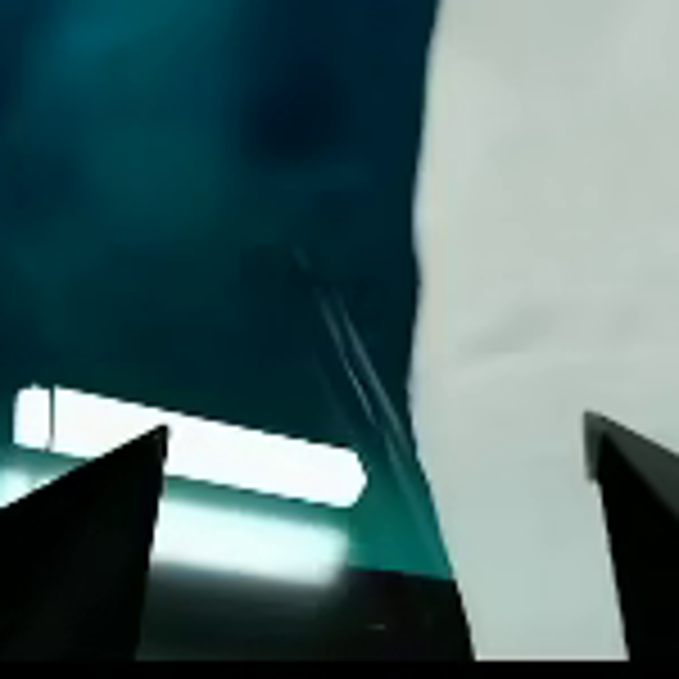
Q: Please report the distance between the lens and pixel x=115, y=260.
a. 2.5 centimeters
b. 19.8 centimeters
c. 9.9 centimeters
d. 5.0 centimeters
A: b
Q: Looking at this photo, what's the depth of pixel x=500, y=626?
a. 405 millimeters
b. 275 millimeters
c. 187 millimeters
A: b
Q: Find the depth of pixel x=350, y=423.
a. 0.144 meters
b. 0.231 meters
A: b
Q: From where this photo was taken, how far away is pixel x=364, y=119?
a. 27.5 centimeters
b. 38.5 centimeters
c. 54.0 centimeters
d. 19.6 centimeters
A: d
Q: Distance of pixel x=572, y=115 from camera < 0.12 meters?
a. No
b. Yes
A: a
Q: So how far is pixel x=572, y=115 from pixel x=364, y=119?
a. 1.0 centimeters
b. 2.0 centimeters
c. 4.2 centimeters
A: c
